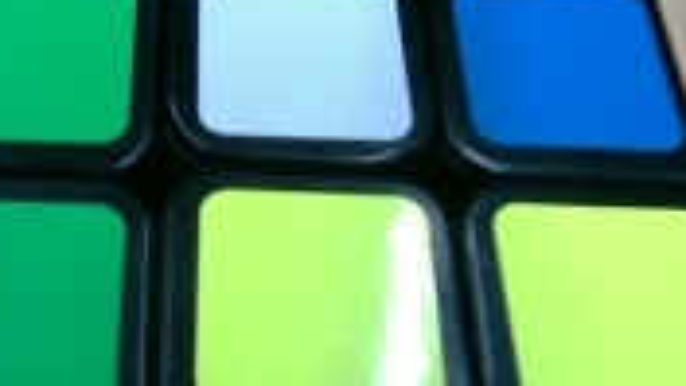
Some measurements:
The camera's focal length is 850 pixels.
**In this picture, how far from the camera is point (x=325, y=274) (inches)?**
It's 2.4 in away.

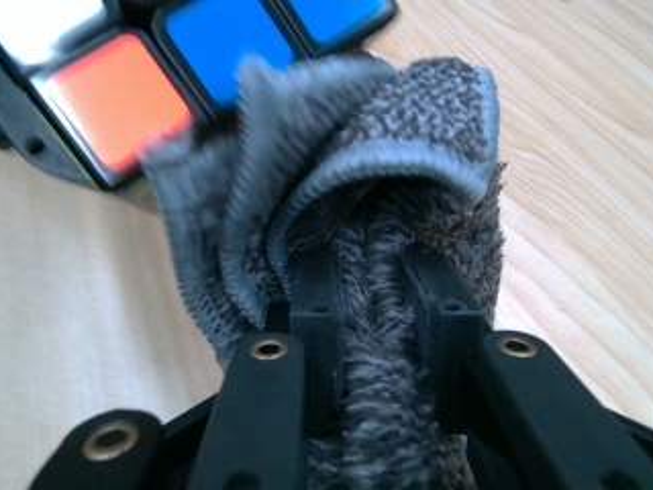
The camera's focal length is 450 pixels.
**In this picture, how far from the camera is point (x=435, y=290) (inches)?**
It's 3.2 in away.

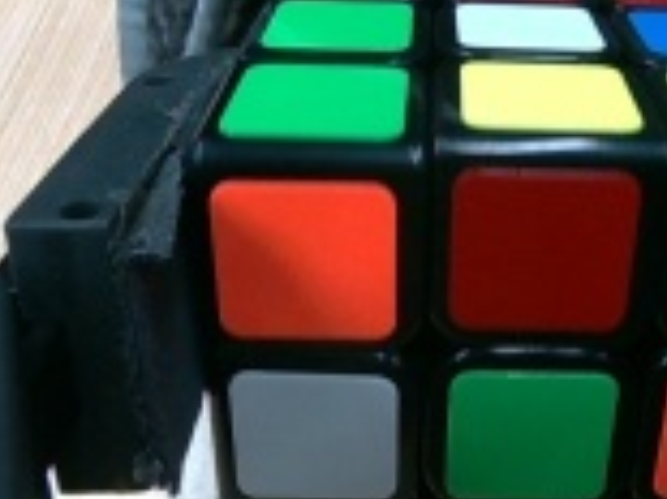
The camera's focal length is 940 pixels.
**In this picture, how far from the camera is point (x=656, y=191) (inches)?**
It's 2.9 in away.

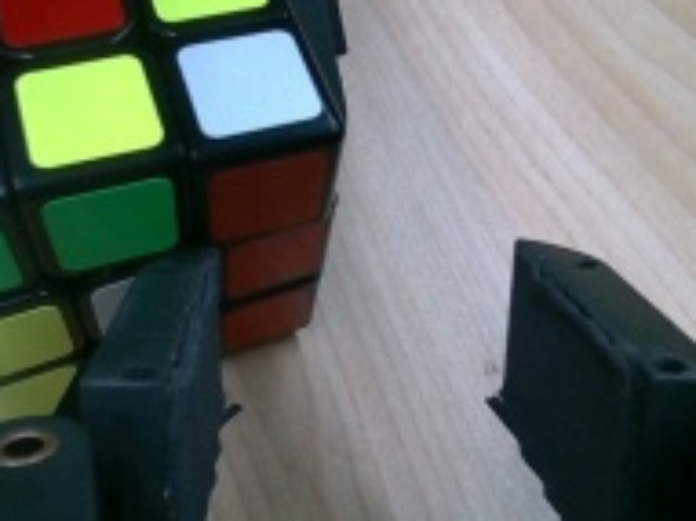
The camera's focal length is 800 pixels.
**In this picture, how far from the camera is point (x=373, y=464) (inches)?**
It's 5.3 in away.

